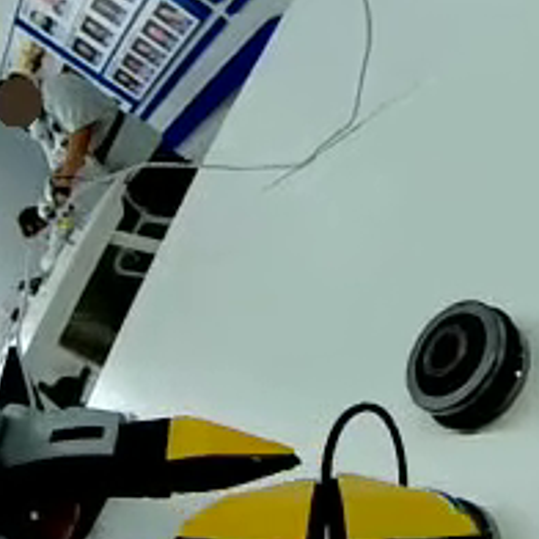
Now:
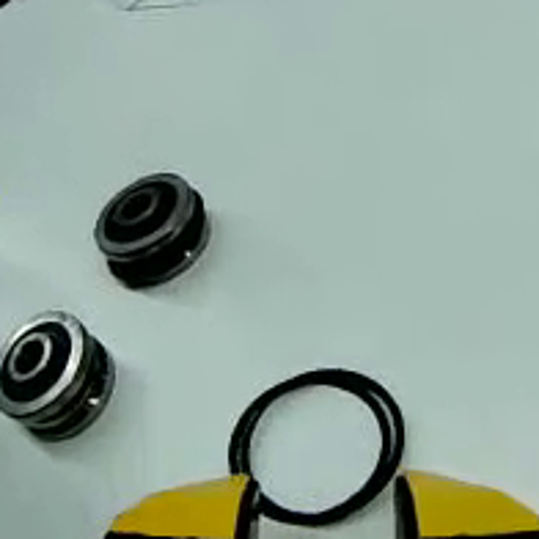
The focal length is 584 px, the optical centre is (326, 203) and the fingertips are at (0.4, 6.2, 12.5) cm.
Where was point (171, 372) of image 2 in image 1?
out of view
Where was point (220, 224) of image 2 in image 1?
[533, 330]
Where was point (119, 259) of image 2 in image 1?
[450, 411]
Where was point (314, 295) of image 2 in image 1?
out of view
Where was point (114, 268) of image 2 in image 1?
[445, 420]
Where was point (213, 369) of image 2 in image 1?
out of view
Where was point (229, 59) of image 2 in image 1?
[438, 161]
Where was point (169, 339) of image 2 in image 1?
out of view
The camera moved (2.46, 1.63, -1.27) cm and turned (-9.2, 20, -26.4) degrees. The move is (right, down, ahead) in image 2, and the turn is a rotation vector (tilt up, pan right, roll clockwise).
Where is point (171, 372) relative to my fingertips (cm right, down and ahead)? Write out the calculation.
Match in image 1: out of view, so can't triangulate
Depth ≈ 17.5 cm
Right of the camera ≈ -4.9 cm
Down from the camera ≈ 5.4 cm
Offset = (right, down, depth) - fingertips = (-4.9, 5.4, 17.5) - (0.4, 6.2, 12.5) = (-5.3, -0.8, 5.0) cm
Is that point where the fingertips would close? no
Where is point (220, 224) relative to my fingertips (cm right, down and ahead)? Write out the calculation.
Match in image 1: (533, 330)
Lens distortion: too large to triangulate
Depth ≈ 21.9 cm
Right of the camera = (x - centre x) × depth / focal length = (220 - 326) × 21.9 / 584 = -4.0 cm
Down from the camera = (y - centre y) × depth / focal length = (224 - 203) × 21.9 / 584 = 0.8 cm
Offset = (right, down, depth) - fingertips = (-4.0, 0.8, 21.9) - (0.4, 6.2, 12.5) = (-4.4, -5.4, 9.4) cm
Is that point where the fingertips would close? no
